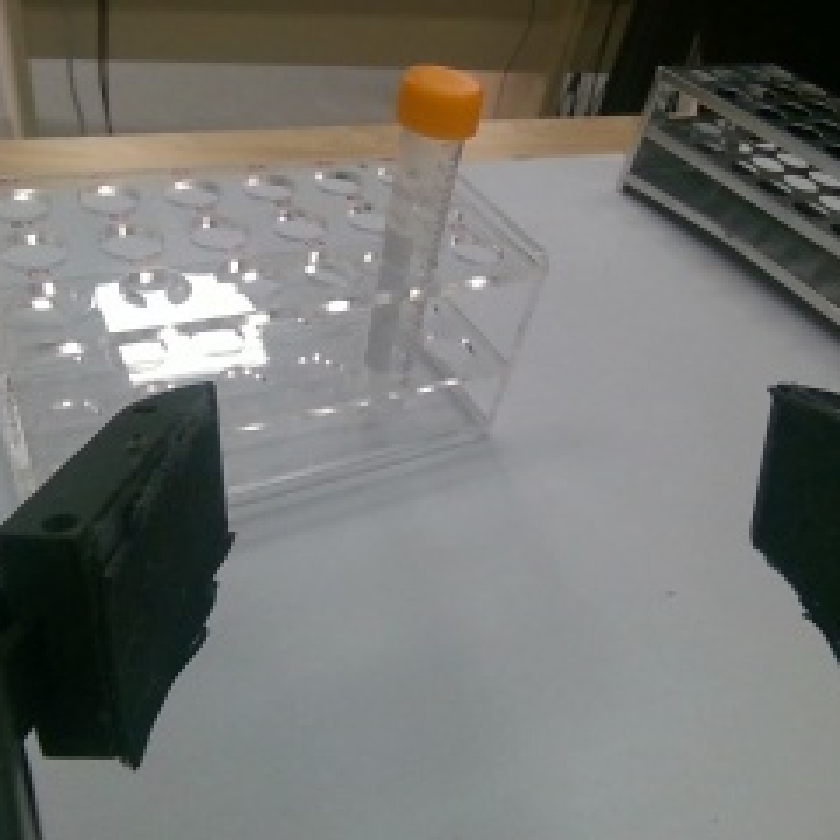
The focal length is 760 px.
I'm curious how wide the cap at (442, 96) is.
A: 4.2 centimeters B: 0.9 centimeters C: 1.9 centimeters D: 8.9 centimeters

C

